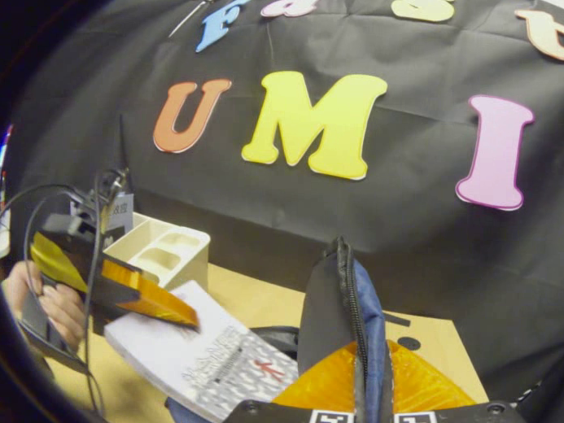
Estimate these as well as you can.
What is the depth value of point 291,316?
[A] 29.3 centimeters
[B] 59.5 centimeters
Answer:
B
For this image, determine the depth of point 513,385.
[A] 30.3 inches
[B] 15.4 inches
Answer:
B
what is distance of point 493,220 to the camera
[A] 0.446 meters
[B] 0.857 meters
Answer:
A
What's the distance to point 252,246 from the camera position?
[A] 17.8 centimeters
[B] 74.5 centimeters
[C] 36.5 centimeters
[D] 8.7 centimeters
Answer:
B
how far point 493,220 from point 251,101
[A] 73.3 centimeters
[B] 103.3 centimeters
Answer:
A
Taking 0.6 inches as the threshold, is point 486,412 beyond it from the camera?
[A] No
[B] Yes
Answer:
B
